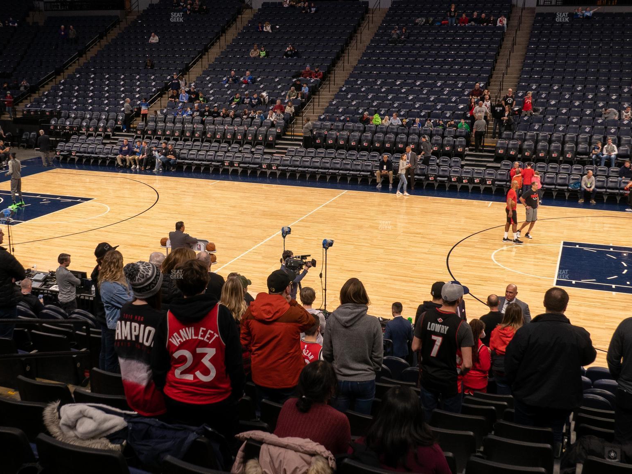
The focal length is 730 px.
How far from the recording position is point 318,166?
2722cm

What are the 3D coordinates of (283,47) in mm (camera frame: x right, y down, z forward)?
(-1575, -9012, 34873)

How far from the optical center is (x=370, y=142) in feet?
90.3

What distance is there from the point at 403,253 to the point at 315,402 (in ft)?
43.2

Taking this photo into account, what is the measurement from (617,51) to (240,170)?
15.9 meters

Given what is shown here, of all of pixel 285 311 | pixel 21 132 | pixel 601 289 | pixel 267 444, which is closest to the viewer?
pixel 267 444

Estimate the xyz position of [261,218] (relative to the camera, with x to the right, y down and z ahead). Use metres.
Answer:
(-1.53, -0.52, 20.46)

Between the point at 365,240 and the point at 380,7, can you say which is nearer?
the point at 365,240

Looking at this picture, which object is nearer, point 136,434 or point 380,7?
point 136,434

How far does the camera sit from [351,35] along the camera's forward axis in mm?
35526

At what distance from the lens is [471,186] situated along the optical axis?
25.4m

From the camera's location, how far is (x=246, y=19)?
39414 millimetres

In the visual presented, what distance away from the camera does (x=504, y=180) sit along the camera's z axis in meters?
24.7

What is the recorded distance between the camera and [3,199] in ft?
75.5

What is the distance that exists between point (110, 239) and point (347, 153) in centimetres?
1178

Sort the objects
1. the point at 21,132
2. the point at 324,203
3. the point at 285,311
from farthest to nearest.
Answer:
the point at 21,132, the point at 324,203, the point at 285,311

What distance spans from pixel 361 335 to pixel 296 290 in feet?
16.5

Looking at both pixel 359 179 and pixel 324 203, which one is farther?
pixel 359 179

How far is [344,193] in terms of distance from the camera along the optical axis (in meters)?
24.7

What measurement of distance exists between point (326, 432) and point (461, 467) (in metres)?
1.88

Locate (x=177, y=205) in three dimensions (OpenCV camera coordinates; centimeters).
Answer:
(-419, -96, 2203)

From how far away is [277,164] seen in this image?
91.6 feet

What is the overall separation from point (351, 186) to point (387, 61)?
890cm
